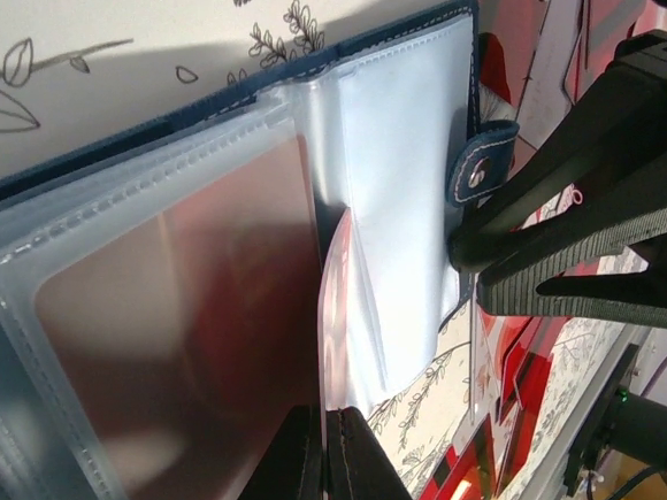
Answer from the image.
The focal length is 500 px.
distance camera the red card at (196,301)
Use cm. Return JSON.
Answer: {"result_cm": 9.0}
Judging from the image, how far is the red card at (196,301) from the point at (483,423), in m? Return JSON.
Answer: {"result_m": 0.202}
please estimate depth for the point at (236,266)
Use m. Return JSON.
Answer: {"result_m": 0.096}
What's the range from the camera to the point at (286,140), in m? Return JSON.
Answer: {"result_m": 0.096}
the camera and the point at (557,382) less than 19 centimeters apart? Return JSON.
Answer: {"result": false}
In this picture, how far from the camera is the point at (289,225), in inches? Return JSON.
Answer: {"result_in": 4.1}
